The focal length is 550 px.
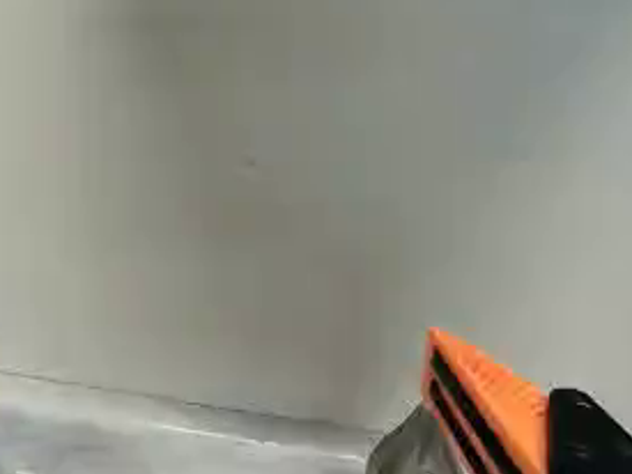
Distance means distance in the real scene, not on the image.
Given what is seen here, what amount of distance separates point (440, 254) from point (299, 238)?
84 millimetres

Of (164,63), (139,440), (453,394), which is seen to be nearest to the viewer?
(453,394)

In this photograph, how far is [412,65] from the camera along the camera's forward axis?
301 mm

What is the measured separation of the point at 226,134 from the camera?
12.59 inches

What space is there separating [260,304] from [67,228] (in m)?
0.142

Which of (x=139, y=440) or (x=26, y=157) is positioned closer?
(x=26, y=157)

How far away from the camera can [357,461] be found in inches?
16.18

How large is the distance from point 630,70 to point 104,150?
285 mm

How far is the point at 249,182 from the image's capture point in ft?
1.096

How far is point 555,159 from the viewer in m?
0.325

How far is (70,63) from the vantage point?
29.9cm

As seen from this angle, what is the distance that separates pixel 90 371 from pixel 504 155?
328 mm

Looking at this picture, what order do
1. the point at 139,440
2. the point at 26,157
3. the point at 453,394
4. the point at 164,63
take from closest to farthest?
the point at 453,394 → the point at 164,63 → the point at 26,157 → the point at 139,440

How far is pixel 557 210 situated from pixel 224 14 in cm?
21.4

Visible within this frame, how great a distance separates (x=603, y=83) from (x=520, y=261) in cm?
10.6

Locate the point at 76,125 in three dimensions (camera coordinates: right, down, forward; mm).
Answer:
(-147, -69, 317)

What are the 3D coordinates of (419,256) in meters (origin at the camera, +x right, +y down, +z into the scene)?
(0.060, 0.012, 0.356)

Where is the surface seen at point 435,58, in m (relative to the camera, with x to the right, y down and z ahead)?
(0.059, -0.092, 0.299)

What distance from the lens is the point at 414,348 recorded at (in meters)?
0.390

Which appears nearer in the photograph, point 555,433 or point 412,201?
point 555,433

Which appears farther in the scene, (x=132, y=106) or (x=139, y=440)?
(x=139, y=440)

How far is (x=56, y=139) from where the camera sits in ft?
1.056

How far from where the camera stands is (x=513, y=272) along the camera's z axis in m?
0.360
